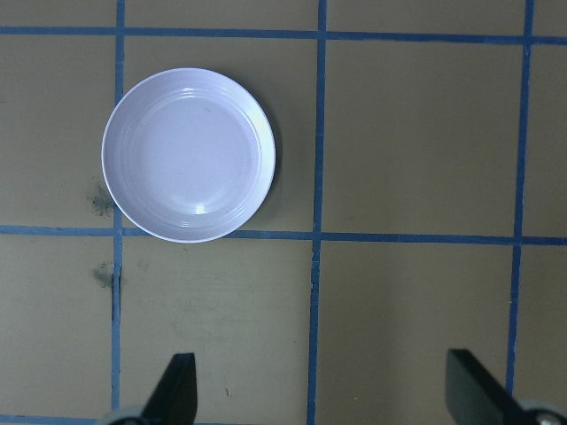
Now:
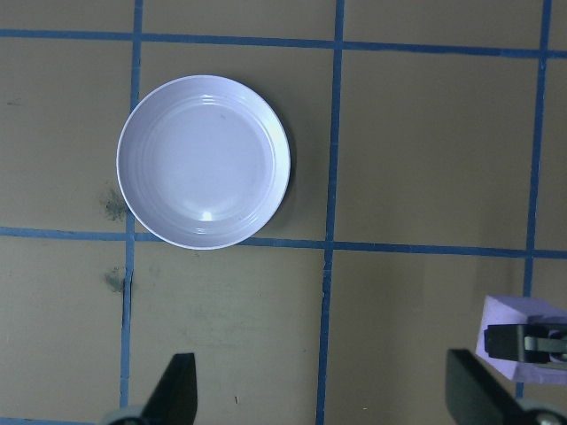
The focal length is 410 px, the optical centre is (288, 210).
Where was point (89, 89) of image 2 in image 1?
[73, 85]
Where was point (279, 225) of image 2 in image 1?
[265, 217]
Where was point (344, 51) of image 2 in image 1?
[327, 41]
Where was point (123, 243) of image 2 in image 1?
[111, 238]
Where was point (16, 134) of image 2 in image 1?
[1, 131]
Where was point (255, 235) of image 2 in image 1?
[242, 228]
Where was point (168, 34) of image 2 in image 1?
[151, 28]
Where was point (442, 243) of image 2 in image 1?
[430, 231]
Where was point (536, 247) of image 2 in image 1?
[523, 234]
